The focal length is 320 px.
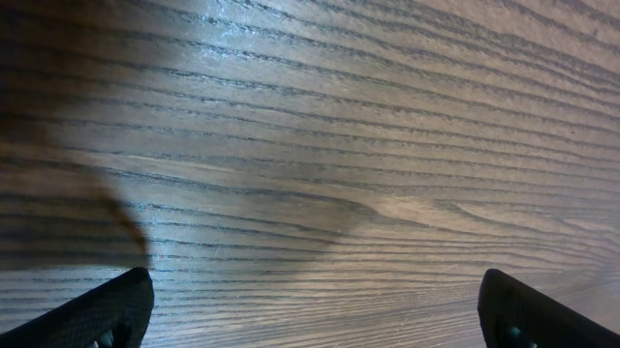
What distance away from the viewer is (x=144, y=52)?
75 millimetres

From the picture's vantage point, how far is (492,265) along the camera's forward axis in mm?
214

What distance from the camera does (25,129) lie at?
7.1 centimetres

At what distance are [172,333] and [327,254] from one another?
6.6 centimetres

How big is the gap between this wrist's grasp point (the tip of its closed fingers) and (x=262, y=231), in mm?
28

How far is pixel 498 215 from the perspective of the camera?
0.188 meters

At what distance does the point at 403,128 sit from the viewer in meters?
0.123

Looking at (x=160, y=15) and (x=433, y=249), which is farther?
(x=433, y=249)

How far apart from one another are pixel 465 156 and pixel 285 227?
93 millimetres

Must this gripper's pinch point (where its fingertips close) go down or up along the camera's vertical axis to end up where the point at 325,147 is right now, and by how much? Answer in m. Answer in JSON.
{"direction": "up", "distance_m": 0.043}

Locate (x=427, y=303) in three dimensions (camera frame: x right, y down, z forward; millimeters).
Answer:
(72, 80, 195)

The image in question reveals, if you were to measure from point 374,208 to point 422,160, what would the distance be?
0.097ft

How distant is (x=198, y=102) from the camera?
0.086m

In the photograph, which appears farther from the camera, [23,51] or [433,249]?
[433,249]

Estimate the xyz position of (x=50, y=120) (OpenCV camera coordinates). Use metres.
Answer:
(-0.061, -0.013, 0.073)

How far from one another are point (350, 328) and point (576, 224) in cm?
21.6

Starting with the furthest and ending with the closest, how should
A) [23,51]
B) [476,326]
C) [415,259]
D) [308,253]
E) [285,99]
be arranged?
[476,326], [415,259], [308,253], [285,99], [23,51]

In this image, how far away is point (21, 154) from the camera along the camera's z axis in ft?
0.240

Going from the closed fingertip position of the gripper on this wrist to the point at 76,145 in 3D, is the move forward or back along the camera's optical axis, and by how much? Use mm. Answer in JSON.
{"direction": "back", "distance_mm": 18}

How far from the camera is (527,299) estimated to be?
0.073m

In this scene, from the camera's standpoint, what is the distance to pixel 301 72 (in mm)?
95

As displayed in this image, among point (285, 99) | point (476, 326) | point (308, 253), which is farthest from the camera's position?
point (476, 326)

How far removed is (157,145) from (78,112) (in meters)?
0.019

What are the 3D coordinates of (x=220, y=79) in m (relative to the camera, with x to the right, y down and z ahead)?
(-0.025, -0.026, 0.085)

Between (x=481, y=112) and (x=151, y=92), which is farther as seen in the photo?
(x=481, y=112)

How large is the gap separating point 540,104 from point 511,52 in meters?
0.043

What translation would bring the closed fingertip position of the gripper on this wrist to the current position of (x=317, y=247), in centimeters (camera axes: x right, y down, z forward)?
(0.3, -0.3, 3.5)
